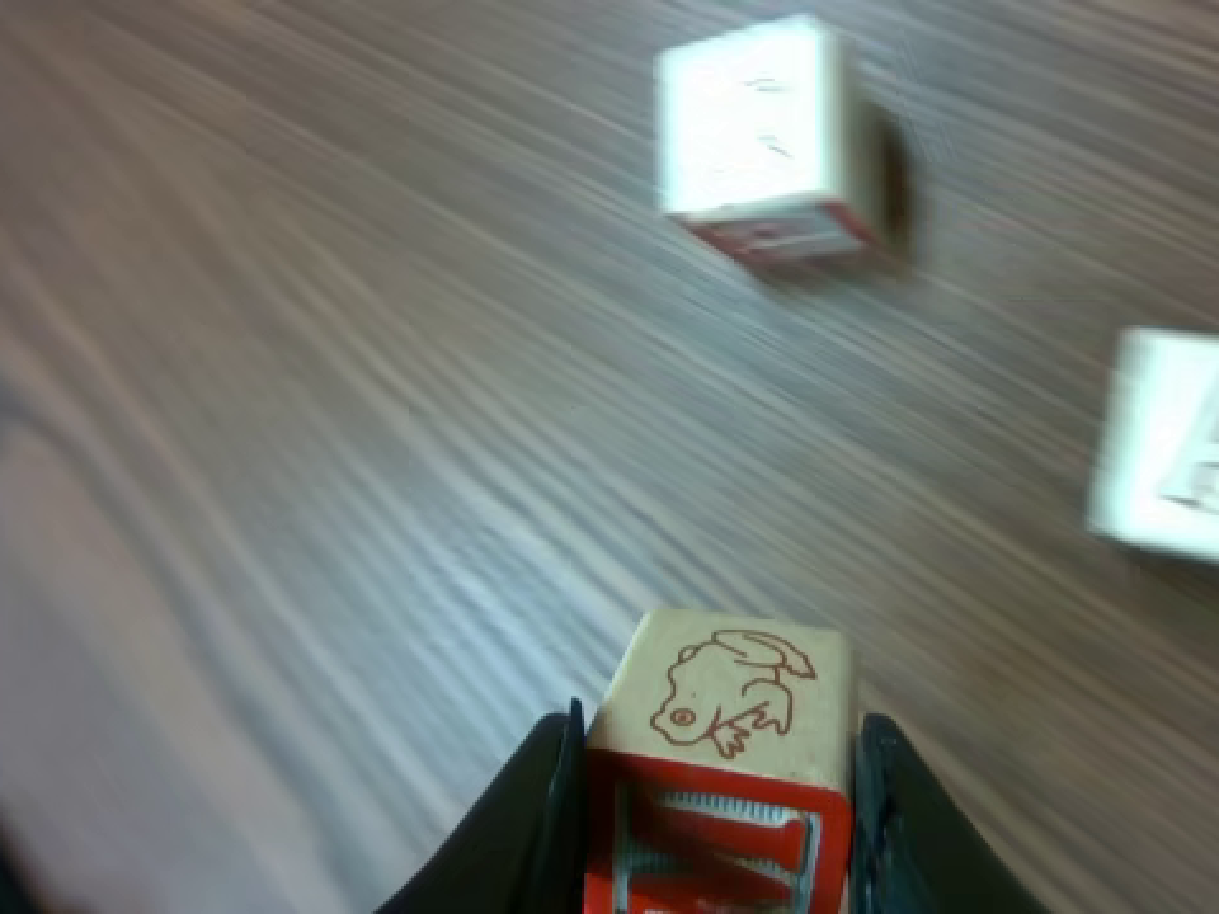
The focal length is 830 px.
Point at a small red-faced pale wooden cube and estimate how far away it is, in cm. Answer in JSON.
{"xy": [725, 722], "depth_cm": 8.7}
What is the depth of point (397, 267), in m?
0.208
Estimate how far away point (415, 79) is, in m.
0.207
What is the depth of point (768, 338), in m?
0.168
